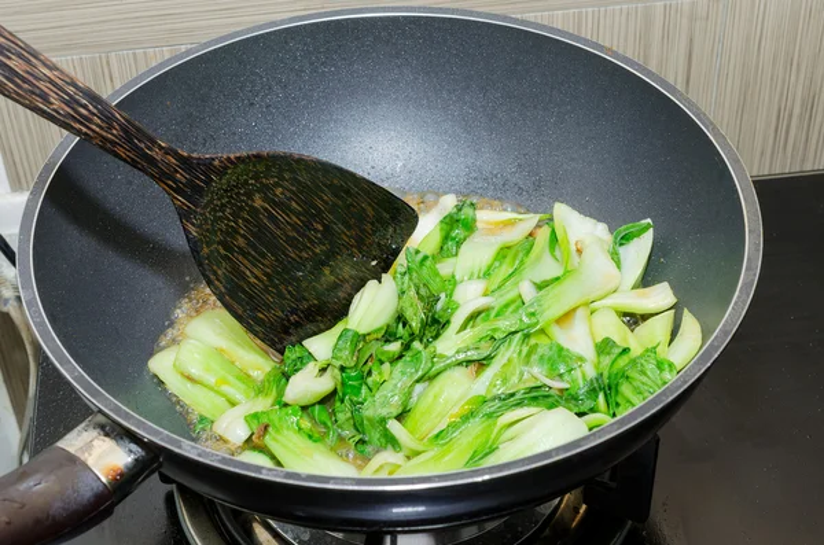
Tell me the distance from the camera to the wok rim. Approximately 547 millimetres.
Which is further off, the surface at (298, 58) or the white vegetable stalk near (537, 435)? The surface at (298, 58).
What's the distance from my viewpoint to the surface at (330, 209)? Approximately 728 millimetres.
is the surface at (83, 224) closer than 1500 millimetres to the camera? Yes.
